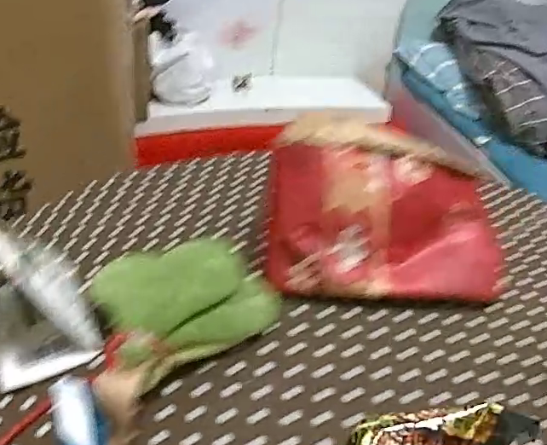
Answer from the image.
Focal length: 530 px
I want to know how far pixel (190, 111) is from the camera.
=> 1323 mm
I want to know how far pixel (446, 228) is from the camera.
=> 247 mm
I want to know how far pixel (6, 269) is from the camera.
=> 174 mm
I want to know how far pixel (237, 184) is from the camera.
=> 332 mm
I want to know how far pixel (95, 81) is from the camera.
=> 830 mm
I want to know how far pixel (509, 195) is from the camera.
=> 345 mm
